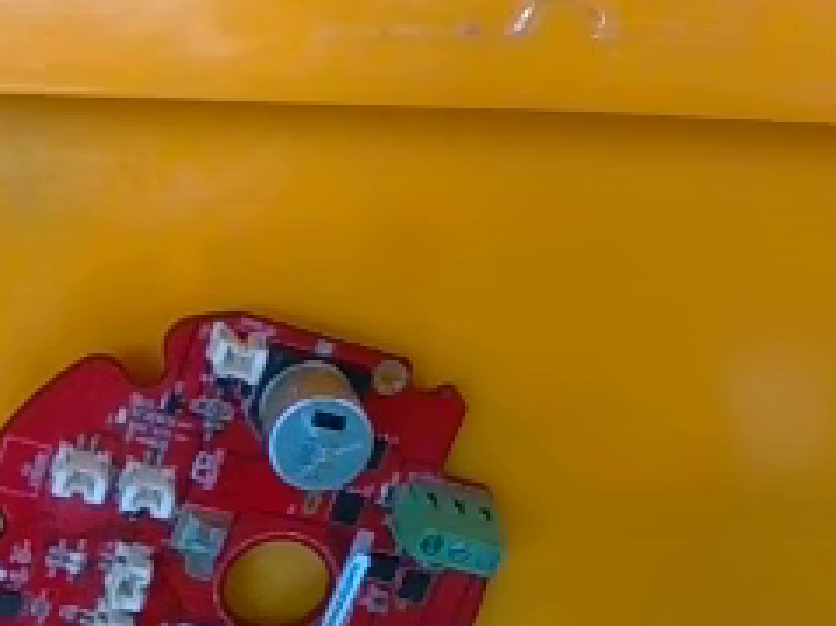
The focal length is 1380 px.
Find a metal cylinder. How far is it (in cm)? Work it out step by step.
Location: (313, 428)
Edges: (285, 372), (341, 485)
Apparent size = sqrt((341 - 285)**2 + (485 - 372)**2) = 126 px
True size ~ 1.9 cm
Depth = focal length * true size / apparent size = 1380 * 1.9 / 126 = 20.8 cm
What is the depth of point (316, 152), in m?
0.22
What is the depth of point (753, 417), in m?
0.24
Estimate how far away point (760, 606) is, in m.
0.25
